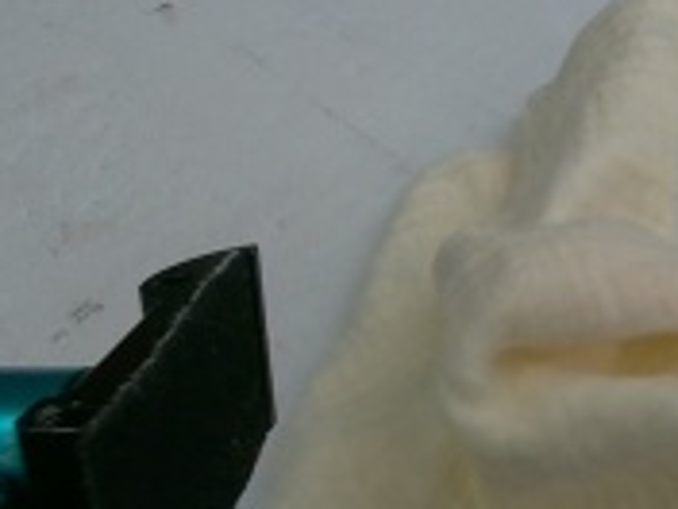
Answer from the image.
Quick check: how far is point <506, 71> from point <175, 402>, in cm? Number only.
23.3
which one is more distant point <175, 402> or point <44, 271>
point <44, 271>
Using depth, how far is point <171, 94> from point <44, 271>, in cm? Number only.
8.0
So how far is point <36, 429> from point <333, 86>, in cm? Number only.
23.9
More than 60 cm between the camera and point <171, 94>?
No.
What's the distance from my viewpoint to point <333, 98>, in cm? Number only.
29.2
Camera-to-point <506, 71> range, in cm? Number only.
28.9
